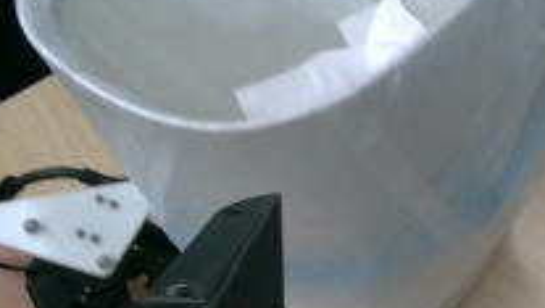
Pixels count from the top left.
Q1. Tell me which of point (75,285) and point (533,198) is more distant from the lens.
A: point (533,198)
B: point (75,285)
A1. A: point (533,198)

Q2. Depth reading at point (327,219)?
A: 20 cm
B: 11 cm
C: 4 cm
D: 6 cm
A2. A: 20 cm

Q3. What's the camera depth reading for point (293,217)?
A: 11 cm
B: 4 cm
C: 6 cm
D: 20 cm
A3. D: 20 cm

